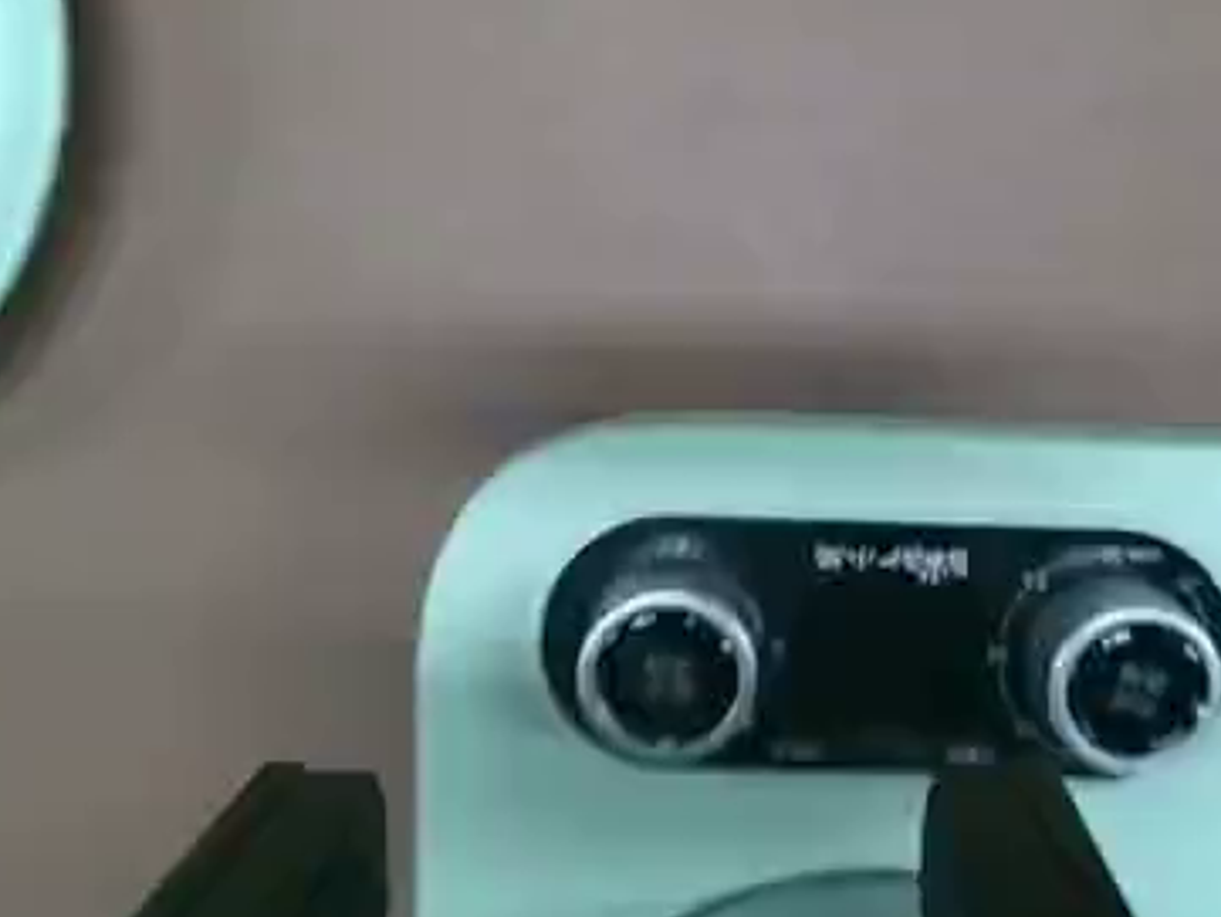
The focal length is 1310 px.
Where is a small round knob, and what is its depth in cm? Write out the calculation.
Pixel: (1124, 671)
Opposite edges: (1051, 591), (1185, 738)
Size in pixels = √((1185 − 1051)² + (738 − 591)²) = 199 px
Real size ≈ 3.5 cm
Depth = focal length × real size ÷ size in pixels = 1310 × 3.5 ÷ 199 = 23.0 cm
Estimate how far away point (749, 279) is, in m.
0.300
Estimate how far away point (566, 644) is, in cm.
24.6
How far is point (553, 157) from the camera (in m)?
0.297
